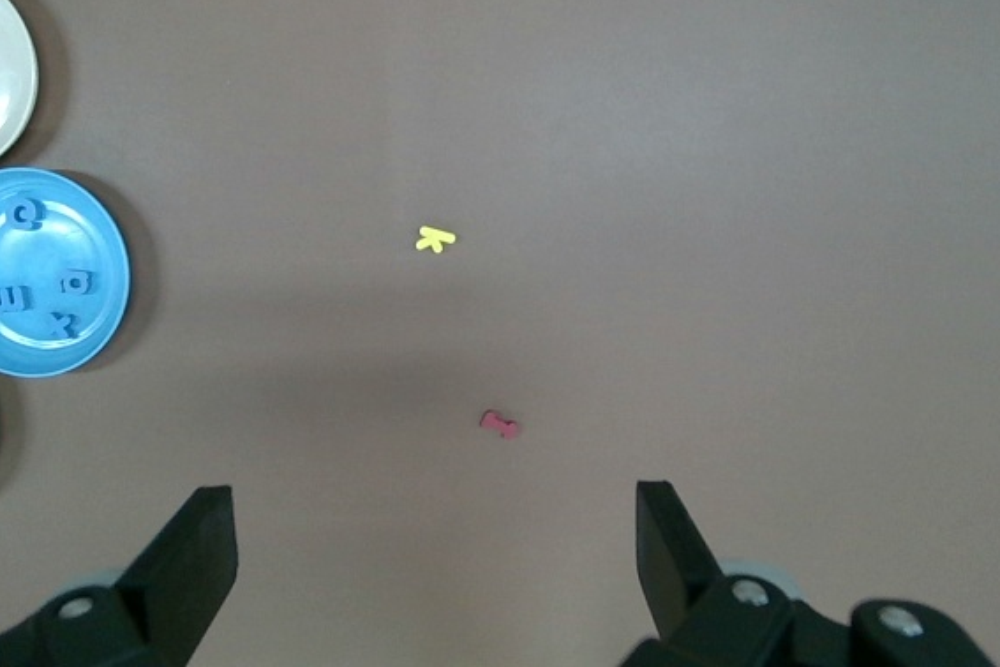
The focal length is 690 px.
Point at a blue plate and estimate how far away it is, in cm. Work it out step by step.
Position in the image: (27, 269)
Opposite edges: (28, 168), (28, 376)
Apparent span = 376 − 168 = 208 px
Actual span ≈ 19.9 cm
Depth = focal length × actual span / apparent span = 690 × 19.9 / 208 = 66.0 cm
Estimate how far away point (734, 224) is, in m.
0.620
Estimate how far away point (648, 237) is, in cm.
62.5
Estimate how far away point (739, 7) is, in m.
0.602
